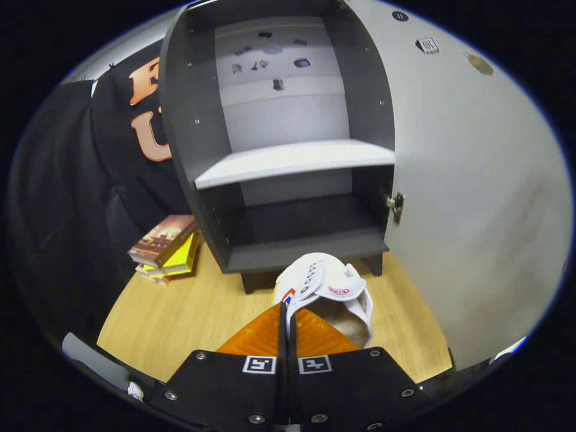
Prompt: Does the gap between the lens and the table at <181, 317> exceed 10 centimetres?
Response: yes

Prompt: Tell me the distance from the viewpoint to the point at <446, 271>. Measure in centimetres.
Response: Around 18.2 centimetres.

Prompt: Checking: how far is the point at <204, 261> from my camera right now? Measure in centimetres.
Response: Somewhere near 54.0 centimetres.

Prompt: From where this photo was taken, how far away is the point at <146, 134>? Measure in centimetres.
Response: Maybe 59.2 centimetres.

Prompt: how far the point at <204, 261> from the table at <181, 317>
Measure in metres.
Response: That's roughly 0.218 metres.

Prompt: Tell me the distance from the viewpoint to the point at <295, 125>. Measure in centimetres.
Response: Depth: 48.6 centimetres.

